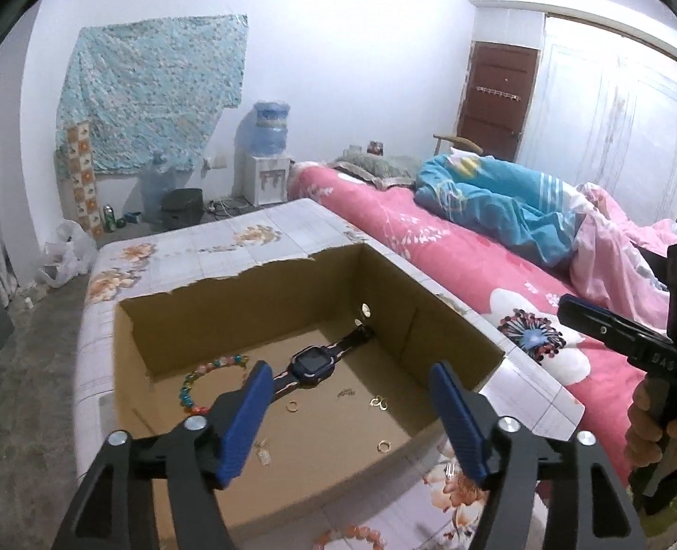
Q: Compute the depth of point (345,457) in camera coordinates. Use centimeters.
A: 23.1 centimeters
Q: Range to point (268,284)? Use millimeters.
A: 306 millimeters
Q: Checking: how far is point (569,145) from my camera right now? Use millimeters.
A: 1703 millimeters
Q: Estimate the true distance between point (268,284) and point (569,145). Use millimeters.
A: 2750 millimeters
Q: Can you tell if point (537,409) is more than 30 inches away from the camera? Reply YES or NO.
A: NO
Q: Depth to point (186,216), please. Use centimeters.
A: 151.4 centimeters
